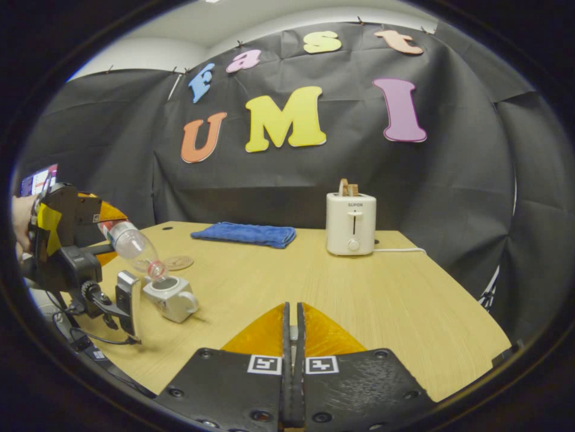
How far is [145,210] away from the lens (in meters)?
0.92

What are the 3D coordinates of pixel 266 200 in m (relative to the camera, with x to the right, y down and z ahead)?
(-0.084, -0.068, 0.747)

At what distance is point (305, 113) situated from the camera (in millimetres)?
624

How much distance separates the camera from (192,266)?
0.40 metres

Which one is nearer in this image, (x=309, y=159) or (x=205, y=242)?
(x=205, y=242)

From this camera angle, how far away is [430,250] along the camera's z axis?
544mm

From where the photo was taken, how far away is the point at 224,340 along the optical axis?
179mm

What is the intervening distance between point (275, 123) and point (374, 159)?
0.41 m

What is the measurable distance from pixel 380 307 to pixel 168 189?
113.5 cm

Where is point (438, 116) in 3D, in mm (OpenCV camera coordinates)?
(515, -403, 418)

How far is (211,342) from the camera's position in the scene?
17.0 centimetres

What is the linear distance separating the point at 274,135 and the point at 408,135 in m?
0.50

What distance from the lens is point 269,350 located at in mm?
75

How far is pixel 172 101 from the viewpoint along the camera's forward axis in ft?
3.05

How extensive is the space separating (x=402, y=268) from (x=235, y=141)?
2.646ft

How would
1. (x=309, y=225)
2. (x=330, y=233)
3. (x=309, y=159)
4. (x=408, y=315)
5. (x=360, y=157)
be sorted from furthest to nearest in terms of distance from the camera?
(x=309, y=225), (x=309, y=159), (x=360, y=157), (x=330, y=233), (x=408, y=315)

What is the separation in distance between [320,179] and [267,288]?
1.528ft

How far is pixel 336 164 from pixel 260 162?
0.30 metres

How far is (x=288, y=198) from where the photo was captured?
713mm

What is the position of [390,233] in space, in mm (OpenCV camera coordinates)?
(367, 70, 610)

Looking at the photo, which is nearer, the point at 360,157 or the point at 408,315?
the point at 408,315

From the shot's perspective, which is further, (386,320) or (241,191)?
(241,191)

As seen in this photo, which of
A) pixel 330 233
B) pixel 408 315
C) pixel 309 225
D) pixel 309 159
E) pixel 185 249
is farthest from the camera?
pixel 309 225
